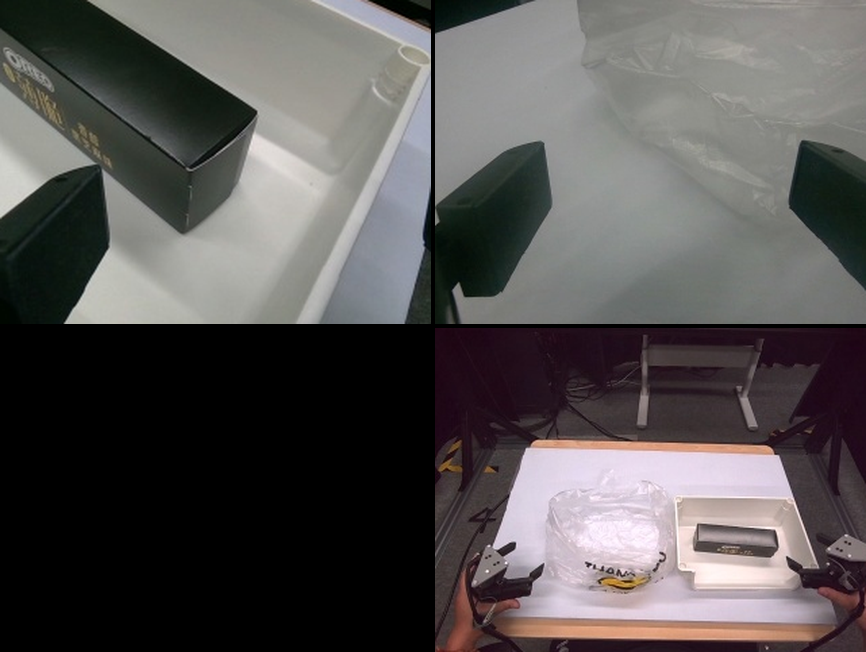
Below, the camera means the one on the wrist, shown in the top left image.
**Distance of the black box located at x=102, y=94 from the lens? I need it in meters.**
0.156

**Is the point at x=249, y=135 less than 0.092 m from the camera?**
No

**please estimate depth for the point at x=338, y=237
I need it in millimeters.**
99

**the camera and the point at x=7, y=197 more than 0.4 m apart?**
No

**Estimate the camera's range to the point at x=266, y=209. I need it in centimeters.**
19.8

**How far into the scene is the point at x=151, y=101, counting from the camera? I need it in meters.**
0.157

